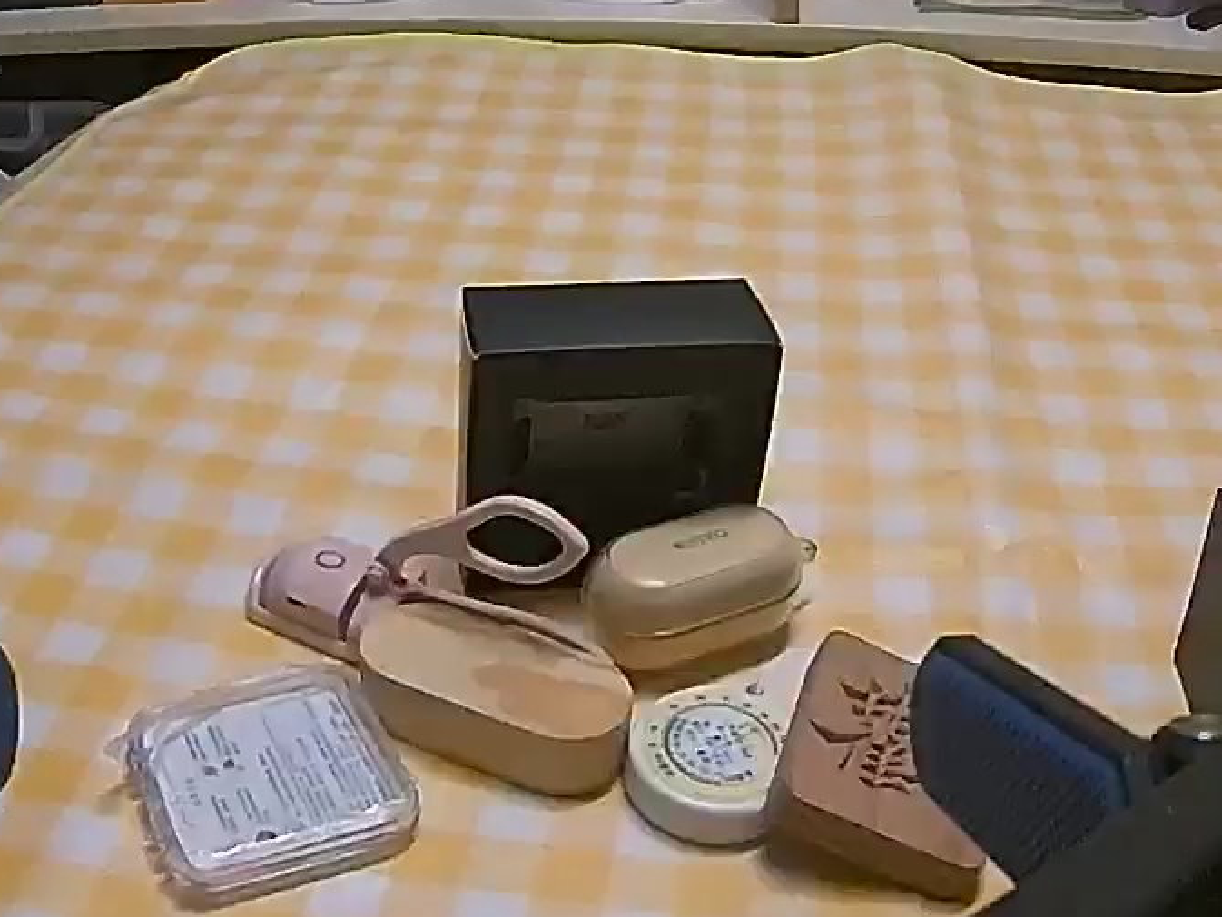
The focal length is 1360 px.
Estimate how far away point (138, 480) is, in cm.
52.5
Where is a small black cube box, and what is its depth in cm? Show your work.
Location: (618, 414)
Opposite edges: (462, 414), (774, 414)
Span in the image = 774 - 462 = 312 px
Real span: about 10.7 cm
Distance from the camera = focal length * real span / span in the image = 1360 * 10.7 / 312 = 46.6 cm
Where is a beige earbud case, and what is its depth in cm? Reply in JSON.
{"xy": [690, 591], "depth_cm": 42.5}
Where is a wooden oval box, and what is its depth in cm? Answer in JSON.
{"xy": [496, 696], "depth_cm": 39.7}
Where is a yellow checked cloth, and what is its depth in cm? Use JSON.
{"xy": [1014, 242], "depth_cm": 66.3}
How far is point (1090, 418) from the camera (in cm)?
54.3
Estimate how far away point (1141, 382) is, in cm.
56.3
